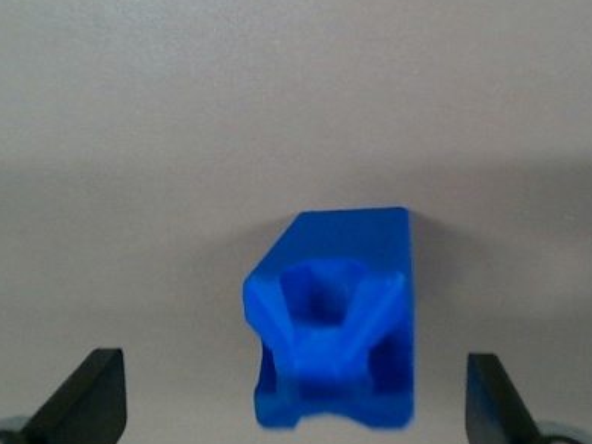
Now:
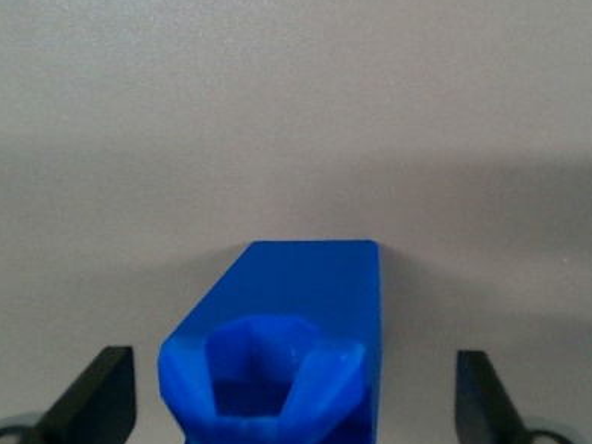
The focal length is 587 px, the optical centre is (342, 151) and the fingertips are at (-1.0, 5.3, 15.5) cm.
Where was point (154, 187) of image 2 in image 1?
[214, 168]
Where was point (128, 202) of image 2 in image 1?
[192, 183]
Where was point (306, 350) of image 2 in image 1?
[358, 280]
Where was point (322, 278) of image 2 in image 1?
[364, 234]
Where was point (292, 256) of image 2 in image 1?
[336, 221]
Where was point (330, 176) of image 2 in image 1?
[364, 154]
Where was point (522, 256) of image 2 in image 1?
[534, 220]
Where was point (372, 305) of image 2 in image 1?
[407, 253]
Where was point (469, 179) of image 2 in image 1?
[485, 153]
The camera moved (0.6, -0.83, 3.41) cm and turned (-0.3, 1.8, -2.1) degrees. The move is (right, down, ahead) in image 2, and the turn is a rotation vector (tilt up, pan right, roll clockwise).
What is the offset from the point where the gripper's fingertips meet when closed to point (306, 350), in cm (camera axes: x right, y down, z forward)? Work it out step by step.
Same point in image 1: (358, 280)
Lens distortion: small
Without the rotation = (358, 280) rotated by (0.3, -1.8, 2.1) degrees = (335, 277)
Parallax in y = 277 - 350 = -73 px
Pixels from centre = 277 - 151 = 126 px
Depth = (focal length · move down - pixels from centre · move ahead) / parallax = (587 · (-0.83) - 126 · 3.41) / (-73) = (-487.21 - 429.66) / (-73) = -916.87 / (-73) = 12.6 cm
Right of the camera = (x - centre x) · depth / focal length = (306 - 342) · 12.6 / 587 = -0.8 cm
Down from the camera = (y - centre y) · depth / focal length = (350 - 151) · 12.6 / 587 = 4.3 cm
From the fingertips = (right, down, depth) - fingertips = (-0.8, 4.3, 12.6) - (-1.0, 5.3, 15.5) = (0.2, -1.0, -2.9) cm
Would the fingertips close on that exact spot? maybe
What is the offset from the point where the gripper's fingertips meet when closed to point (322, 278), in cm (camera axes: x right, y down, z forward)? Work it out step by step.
Same point in image 1: (364, 234)
Lens distortion: small
Without the rotation = (364, 234) rotated by (0.3, -1.8, 2.1) degrees = (343, 231)
Parallax in y = 231 - 278 = -47 px
Pixels from centre = 231 - 151 = 80 px
Depth = (focal length · move down - pixels from centre · move ahead) / parallax = (587 · (-0.83) - 80 · 3.41) / (-47) = (-487.21 - 272.8) / (-47) = -760.01 / (-47) = 16.2 cm
Right of the camera = (x - centre x) · depth / focal length = (322 - 342) · 16.2 / 587 = -0.6 cm
Down from the camera = (y - centre y) · depth / focal length = (278 - 151) · 16.2 / 587 = 3.5 cm
From the fingertips = (right, down, depth) - fingertips = (-0.6, 3.5, 16.2) - (-1.0, 5.3, 15.5) = (0.4, -1.8, 0.7) cm
Would the fingertips close on that exact spot? maybe
